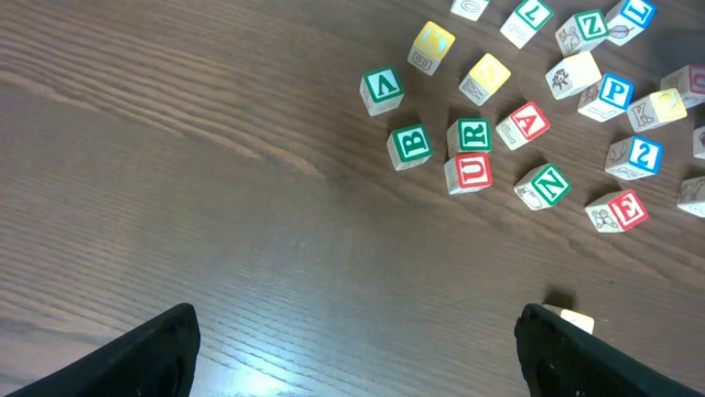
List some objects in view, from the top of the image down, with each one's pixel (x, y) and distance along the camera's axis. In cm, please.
wooden alphabet block: [524, 22], 34.0 cm
wooden alphabet block: [585, 31], 34.2 cm
wooden alphabet block: [433, 42], 32.8 cm
wooden alphabet block: [574, 74], 33.5 cm
wooden alphabet block: [484, 79], 32.6 cm
wooden alphabet block: [381, 90], 31.8 cm
wooden alphabet block: [610, 97], 33.3 cm
wooden alphabet block: [657, 109], 33.5 cm
wooden alphabet block: [528, 122], 32.3 cm
wooden alphabet block: [468, 135], 31.7 cm
wooden alphabet block: [410, 147], 31.1 cm
wooden alphabet block: [635, 158], 32.6 cm
wooden alphabet block: [464, 172], 31.1 cm
wooden alphabet block: [544, 186], 31.5 cm
wooden alphabet block: [618, 212], 31.6 cm
wooden alphabet block: [586, 323], 29.9 cm

